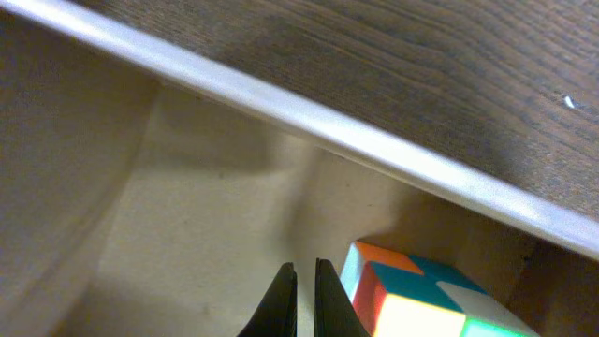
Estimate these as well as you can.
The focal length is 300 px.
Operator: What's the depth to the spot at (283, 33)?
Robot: 5.2 inches
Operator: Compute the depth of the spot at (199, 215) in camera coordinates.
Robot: 5.4 inches
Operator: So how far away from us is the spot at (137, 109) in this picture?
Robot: 5.1 inches
